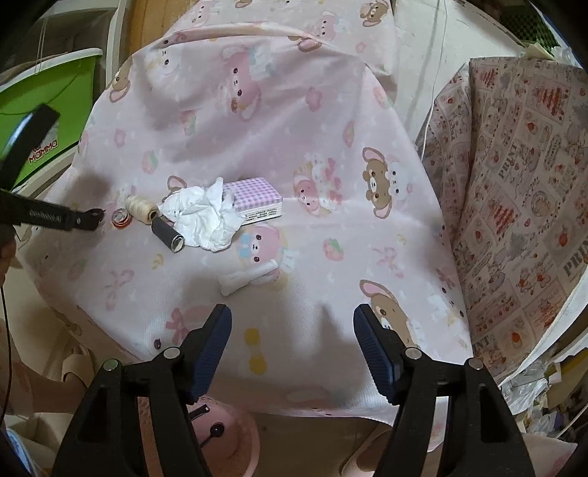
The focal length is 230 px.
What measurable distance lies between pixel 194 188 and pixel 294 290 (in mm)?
166

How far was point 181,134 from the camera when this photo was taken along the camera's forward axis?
0.23 meters

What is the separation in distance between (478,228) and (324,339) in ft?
0.89

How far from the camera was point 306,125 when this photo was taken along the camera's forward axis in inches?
8.97

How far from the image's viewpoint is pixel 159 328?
5.25 inches

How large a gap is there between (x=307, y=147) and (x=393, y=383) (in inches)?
9.46

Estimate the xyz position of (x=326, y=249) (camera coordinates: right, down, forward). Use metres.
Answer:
(0.032, 0.011, 0.224)

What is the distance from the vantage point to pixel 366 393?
12.0 centimetres

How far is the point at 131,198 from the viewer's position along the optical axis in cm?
21.0

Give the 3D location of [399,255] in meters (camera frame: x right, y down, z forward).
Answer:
(0.117, 0.018, 0.233)

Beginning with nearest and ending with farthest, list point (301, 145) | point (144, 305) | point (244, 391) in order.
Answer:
1. point (244, 391)
2. point (144, 305)
3. point (301, 145)

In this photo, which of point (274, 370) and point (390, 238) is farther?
point (390, 238)

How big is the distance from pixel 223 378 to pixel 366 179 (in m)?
0.27

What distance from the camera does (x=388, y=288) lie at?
0.20 metres

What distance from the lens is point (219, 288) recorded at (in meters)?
0.17

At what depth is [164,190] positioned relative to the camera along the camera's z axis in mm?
260

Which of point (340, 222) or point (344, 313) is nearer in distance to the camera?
point (344, 313)
